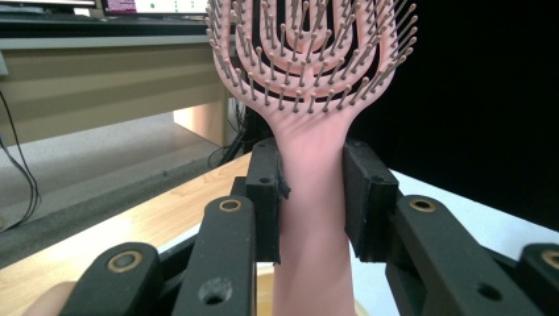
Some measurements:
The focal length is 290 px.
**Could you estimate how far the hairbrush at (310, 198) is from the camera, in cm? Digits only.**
9.4

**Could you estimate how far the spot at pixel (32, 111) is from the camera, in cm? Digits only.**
108.6

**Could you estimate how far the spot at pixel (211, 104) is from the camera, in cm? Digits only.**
180.8

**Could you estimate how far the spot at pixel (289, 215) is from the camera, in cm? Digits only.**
9.5

